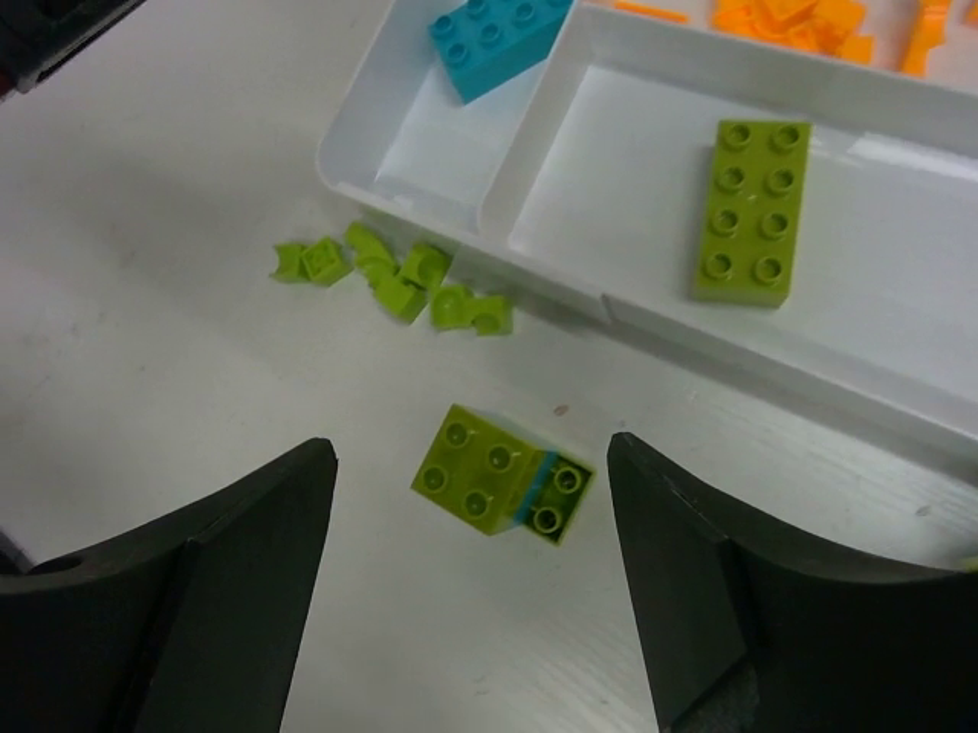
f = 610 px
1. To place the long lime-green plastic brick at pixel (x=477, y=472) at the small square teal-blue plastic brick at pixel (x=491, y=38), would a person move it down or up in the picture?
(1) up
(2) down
1
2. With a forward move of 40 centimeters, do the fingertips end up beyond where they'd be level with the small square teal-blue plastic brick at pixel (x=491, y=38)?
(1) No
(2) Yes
2
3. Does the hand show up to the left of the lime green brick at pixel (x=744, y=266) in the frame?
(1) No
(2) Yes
2
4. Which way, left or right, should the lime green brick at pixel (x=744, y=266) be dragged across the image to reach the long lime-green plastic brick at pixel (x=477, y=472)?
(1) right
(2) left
2
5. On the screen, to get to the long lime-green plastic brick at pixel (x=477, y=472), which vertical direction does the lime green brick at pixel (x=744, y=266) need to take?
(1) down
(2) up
1
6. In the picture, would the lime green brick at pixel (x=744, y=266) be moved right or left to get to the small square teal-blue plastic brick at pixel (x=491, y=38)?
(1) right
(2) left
2
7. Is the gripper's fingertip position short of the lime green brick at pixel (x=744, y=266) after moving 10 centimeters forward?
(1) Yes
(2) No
2
